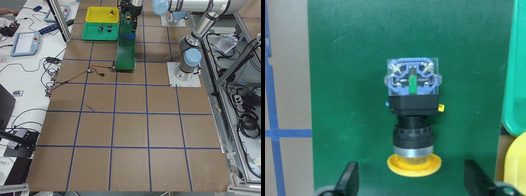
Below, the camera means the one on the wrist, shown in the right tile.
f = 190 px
Q1. tell me up or down in the wrist image to point at the yellow-capped button @ [412, 118]
Tell me briefly.
A1. Direction: up.

